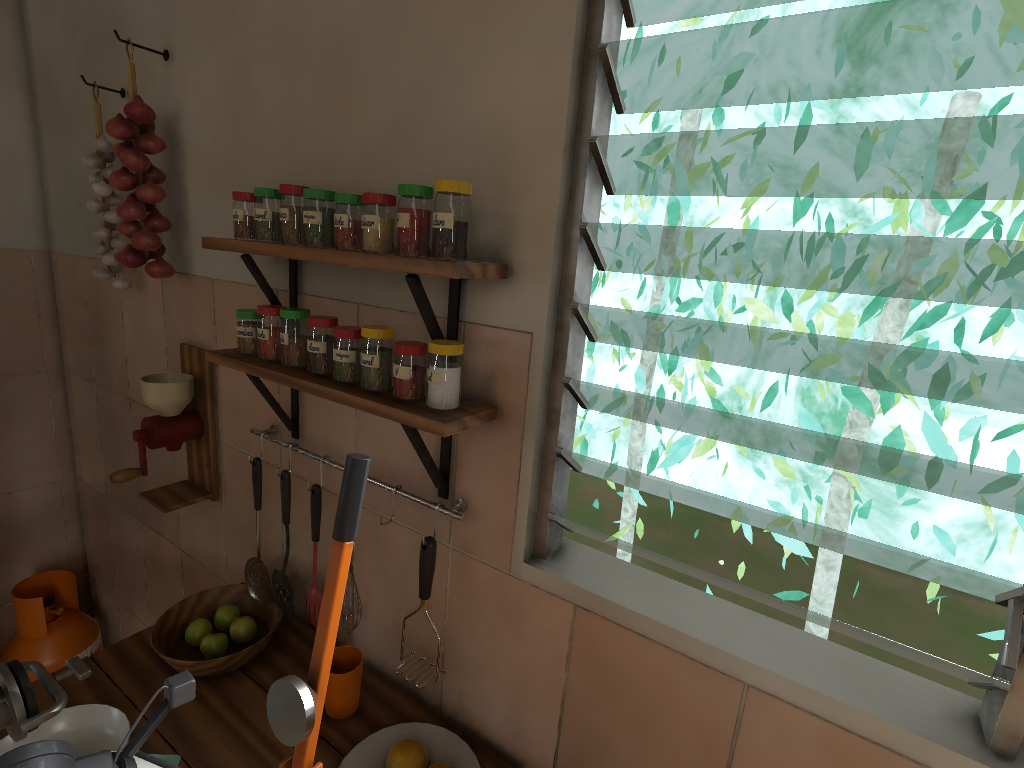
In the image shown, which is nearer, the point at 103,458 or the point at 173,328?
the point at 173,328

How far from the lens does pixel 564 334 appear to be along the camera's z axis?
0.794 meters

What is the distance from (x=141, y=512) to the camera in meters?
1.682

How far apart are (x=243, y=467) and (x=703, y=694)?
3.624 feet

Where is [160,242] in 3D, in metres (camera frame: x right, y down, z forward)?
(-0.812, -0.327, 1.229)

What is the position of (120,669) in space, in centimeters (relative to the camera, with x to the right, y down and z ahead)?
(-78.0, 56.9, 106.0)

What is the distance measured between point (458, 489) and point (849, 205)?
3.329m

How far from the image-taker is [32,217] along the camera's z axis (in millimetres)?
1714

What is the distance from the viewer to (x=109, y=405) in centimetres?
169.3

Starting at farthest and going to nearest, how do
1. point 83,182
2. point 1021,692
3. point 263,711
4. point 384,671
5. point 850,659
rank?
point 83,182, point 384,671, point 263,711, point 850,659, point 1021,692

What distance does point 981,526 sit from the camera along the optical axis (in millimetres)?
3062

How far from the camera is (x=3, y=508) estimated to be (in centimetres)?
179.6

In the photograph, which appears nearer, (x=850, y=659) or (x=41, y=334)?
(x=850, y=659)

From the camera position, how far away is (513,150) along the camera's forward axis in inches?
30.02

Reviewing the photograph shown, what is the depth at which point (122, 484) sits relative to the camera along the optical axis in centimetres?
173.3

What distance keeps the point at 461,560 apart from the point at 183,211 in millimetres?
1062

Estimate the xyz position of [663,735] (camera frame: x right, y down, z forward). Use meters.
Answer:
(0.220, 0.509, 0.771)

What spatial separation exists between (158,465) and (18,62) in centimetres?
130.4

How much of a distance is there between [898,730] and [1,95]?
2.549 meters

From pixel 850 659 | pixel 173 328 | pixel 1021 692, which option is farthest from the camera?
pixel 173 328

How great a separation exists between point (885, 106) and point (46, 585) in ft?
14.810

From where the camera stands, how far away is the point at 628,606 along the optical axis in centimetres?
77.8

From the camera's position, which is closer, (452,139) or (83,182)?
(452,139)
